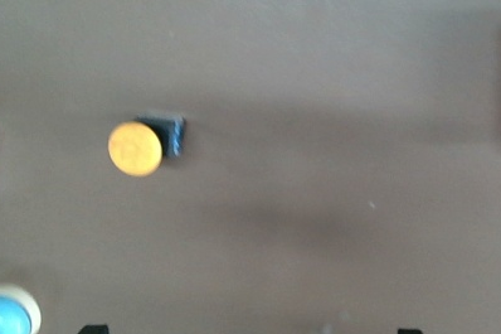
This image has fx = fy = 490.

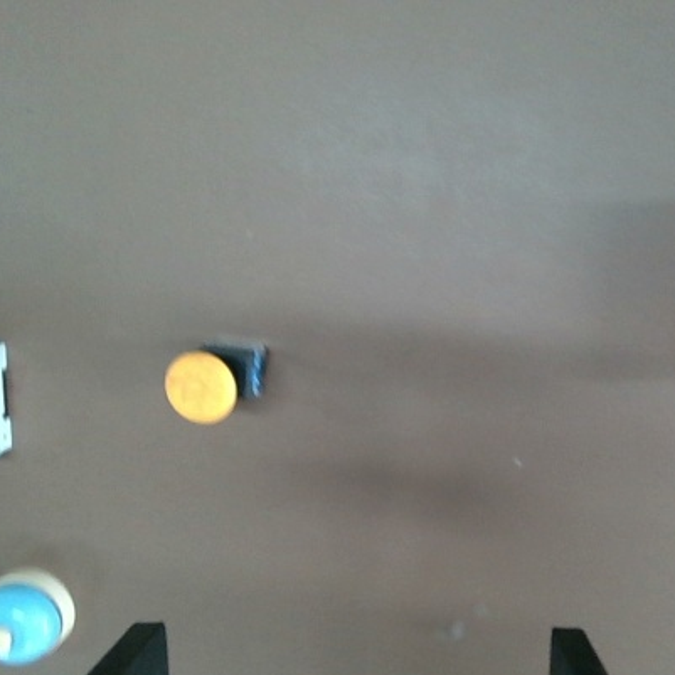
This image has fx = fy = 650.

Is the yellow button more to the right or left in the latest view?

left

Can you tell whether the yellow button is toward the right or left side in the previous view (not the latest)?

left

